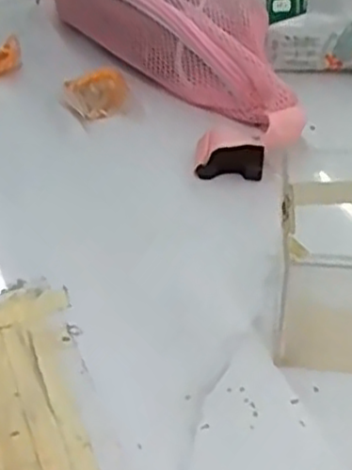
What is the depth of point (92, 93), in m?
0.509
